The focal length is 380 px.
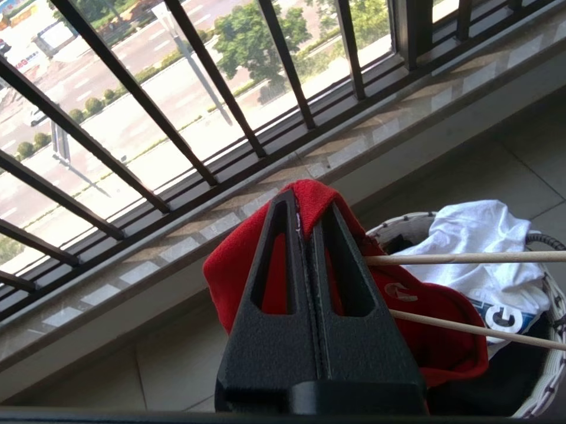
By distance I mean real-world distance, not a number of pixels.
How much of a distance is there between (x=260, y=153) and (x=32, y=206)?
1.641ft

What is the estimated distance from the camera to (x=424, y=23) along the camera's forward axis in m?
0.837

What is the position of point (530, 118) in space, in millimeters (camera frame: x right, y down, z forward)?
(702, -266, 1116)

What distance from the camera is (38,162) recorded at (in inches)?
28.25

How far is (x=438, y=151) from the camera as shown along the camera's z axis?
1.030m

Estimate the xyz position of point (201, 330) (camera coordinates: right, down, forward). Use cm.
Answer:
(-23.8, 34.7, 110.4)

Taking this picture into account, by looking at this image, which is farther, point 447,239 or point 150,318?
point 150,318

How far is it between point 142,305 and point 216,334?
0.230 metres

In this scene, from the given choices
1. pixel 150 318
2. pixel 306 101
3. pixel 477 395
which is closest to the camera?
pixel 477 395

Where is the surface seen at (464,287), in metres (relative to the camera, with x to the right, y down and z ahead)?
(0.291, 0.122, 0.625)

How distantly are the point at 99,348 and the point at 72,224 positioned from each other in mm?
424

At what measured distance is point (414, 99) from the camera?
3.041ft

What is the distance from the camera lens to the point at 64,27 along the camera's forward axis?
22.52 inches

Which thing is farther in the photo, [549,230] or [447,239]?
[549,230]

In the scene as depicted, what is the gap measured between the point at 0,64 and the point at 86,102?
14.5cm

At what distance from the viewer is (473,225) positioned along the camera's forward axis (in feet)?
2.209

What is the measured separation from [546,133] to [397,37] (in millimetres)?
545

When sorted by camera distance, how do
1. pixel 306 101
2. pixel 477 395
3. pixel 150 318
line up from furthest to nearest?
pixel 150 318 → pixel 306 101 → pixel 477 395

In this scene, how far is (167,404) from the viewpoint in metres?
1.030

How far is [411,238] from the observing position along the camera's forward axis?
0.741 meters

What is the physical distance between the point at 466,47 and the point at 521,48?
0.135 metres

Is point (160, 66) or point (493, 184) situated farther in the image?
point (493, 184)

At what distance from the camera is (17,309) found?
912 millimetres
